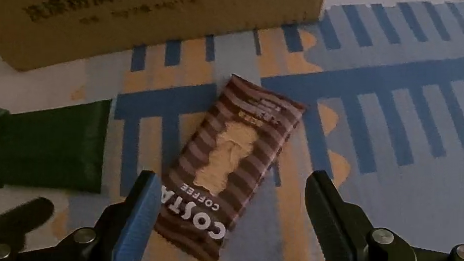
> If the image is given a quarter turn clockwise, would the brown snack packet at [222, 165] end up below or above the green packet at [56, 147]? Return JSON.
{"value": "below"}
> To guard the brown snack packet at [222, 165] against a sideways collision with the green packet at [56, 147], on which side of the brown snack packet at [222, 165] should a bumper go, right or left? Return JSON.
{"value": "left"}
